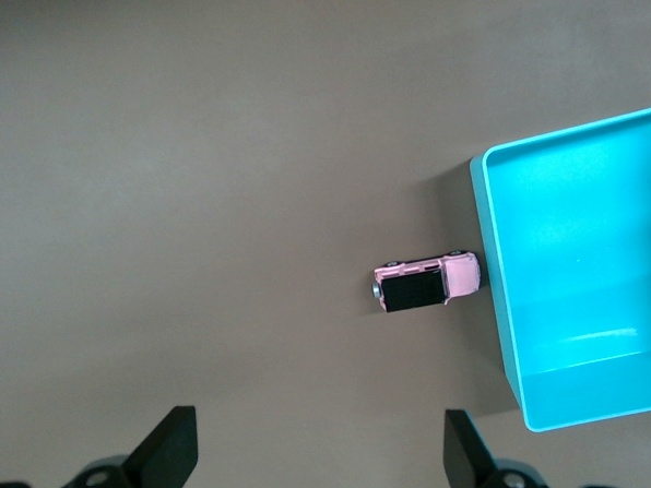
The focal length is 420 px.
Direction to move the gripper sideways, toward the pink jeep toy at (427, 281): right.
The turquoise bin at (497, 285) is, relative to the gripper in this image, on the right.
